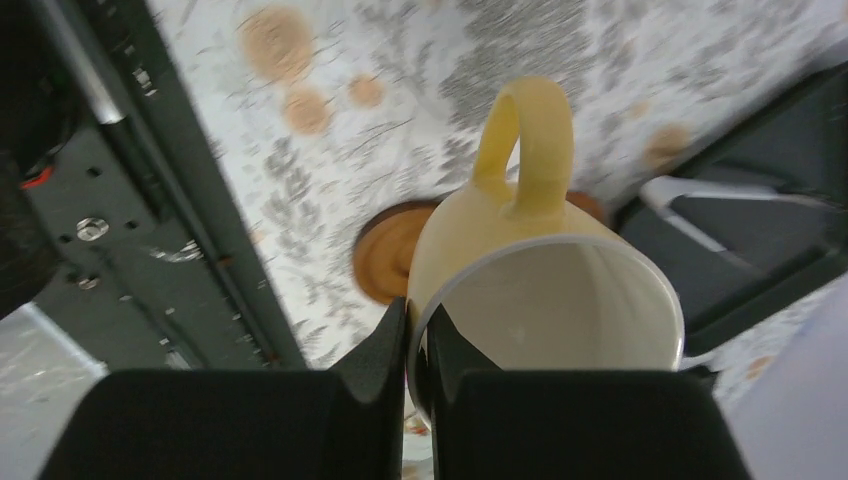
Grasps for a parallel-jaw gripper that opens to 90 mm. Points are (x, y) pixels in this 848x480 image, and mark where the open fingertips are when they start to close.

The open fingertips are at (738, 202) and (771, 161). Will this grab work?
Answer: No

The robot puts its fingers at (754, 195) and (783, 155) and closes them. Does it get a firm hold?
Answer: No

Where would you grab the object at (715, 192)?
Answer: [[719, 201], [727, 151]]

